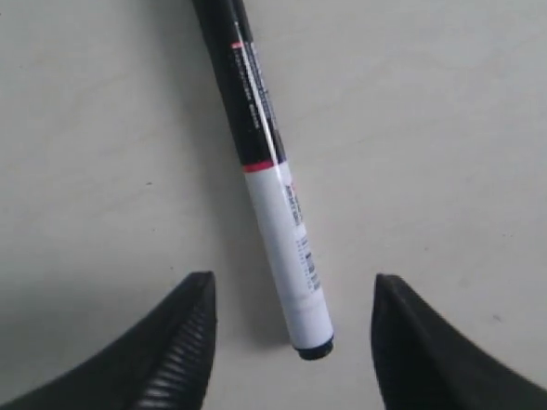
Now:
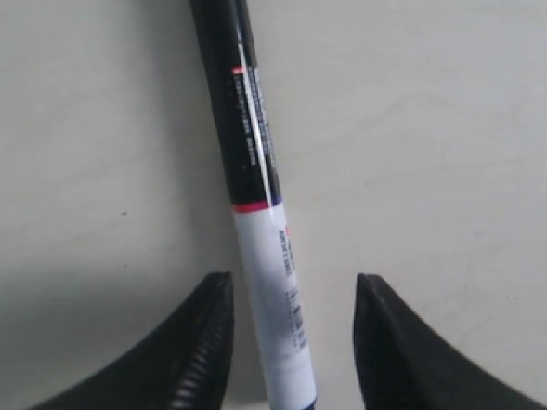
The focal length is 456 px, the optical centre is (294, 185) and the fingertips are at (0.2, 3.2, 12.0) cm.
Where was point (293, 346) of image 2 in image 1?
[308, 287]
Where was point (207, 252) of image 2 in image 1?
[224, 209]
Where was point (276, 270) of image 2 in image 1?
[286, 222]
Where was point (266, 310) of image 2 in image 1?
[281, 258]
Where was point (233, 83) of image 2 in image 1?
[233, 56]
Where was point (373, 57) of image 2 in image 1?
[362, 22]
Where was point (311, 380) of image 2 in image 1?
[327, 318]
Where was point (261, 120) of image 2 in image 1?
[261, 88]
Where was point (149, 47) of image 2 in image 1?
[156, 32]
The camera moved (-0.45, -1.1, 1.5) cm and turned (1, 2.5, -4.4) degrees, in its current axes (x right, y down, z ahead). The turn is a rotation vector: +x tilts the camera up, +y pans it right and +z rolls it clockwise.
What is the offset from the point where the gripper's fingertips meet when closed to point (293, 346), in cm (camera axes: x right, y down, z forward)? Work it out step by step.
Same point in image 1: (308, 287)
Lens distortion: small
Without the rotation = (308, 287) rotated by (-1, -2.5, 4.4) degrees = (280, 295)
Parallax in y = 295 - 346 = -51 px
Pixels from centre = 295 - 185 = 110 px
Depth = (focal length * move down - pixels from centre * move ahead) / parallax = (456 * (-1.1) - 110 * 1.5) / (-51) = (-501.6 - 165) / (-51) = -666.6 / (-51) = 13.1 cm
Right of the camera = (x - centre x) * depth / focal length = (293 - 294) * 13.1 / 456 = 0.0 cm
Down from the camera = (y - centre y) * depth / focal length = (346 - 185) * 13.1 / 456 = 4.6 cm
From the fingertips = (right, down, depth) - fingertips = (0.0, 4.6, 13.1) - (0.2, 3.2, 12.0) = (-0.2, 1.4, 1.1) cm
If I closed now, would that point be between the fingertips? maybe
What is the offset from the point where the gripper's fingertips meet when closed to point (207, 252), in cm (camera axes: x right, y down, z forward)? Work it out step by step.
Same point in image 1: (224, 209)
Lens distortion: small
Without the rotation = (224, 209) rotated by (-1, -2.5, 4.4) degrees = (201, 211)
Parallax in y = 211 - 252 = -41 px
Pixels from centre = 211 - 185 = 26 px
Depth = (focal length * move down - pixels from centre * move ahead) / parallax = (456 * (-1.1) - 26 * 1.5) / (-41) = (-501.6 - 39) / (-41) = -540.6 / (-41) = 13.2 cm
Right of the camera = (x - centre x) * depth / focal length = (207 - 294) * 13.2 / 456 = -2.5 cm
Down from the camera = (y - centre y) * depth / focal length = (252 - 185) * 13.2 / 456 = 1.9 cm
From the fingertips = (right, down, depth) - fingertips = (-2.5, 1.9, 13.2) - (0.2, 3.2, 12.0) = (-2.7, -1.3, 1.2) cm
If I closed now, would that point be between the fingertips? no
